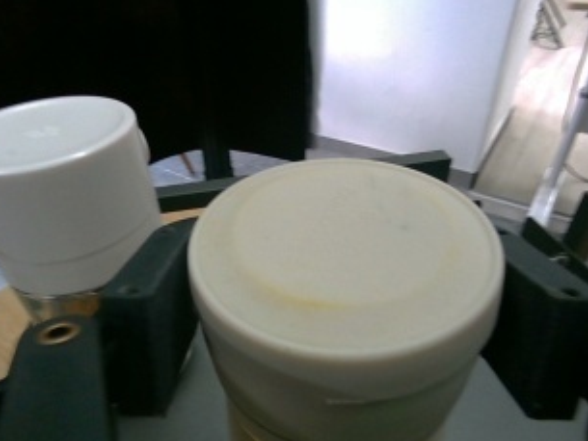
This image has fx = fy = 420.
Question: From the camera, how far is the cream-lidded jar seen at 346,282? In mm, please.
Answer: 60mm.

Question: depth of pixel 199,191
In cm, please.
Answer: 25.1cm.

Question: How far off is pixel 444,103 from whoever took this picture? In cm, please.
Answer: 170.4cm.

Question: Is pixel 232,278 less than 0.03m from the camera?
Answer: No.

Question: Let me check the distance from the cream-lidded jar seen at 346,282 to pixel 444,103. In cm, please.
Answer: 181.6cm.

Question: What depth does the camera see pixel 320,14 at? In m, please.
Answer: 1.761m.

